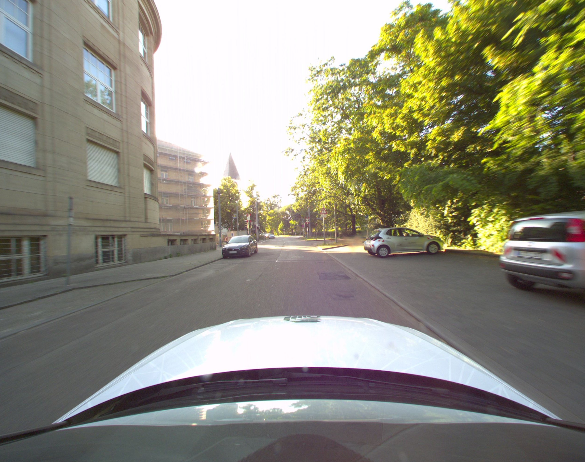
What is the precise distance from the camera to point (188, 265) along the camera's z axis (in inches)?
455

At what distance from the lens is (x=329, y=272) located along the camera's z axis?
27.6 ft

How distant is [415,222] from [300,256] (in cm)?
899

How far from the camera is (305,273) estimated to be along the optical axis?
27.4 ft

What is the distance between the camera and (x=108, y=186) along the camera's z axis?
11.0 metres

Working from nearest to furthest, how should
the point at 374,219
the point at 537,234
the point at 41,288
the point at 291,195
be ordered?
the point at 537,234, the point at 41,288, the point at 374,219, the point at 291,195

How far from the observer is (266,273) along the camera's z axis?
8.41 metres

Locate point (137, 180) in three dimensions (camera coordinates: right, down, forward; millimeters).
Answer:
(-8469, -2738, 12595)

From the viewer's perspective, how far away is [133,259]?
12.0 m

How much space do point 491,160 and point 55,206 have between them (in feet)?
53.0

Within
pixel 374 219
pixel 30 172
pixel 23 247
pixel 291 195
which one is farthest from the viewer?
pixel 291 195

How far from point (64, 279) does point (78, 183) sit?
12.7ft

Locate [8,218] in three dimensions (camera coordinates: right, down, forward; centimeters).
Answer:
(-886, -40, 733)

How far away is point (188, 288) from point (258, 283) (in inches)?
81.3

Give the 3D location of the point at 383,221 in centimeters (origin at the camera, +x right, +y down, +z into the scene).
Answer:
(1016, -99, 2474)

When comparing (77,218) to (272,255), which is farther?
(272,255)

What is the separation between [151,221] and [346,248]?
44.7ft

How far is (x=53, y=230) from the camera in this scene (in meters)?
8.51

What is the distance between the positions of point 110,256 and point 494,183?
16.8 m

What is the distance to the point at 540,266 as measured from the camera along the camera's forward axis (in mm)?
3978

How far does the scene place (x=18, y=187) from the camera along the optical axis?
25.4ft

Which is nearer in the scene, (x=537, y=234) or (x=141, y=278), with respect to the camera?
(x=537, y=234)
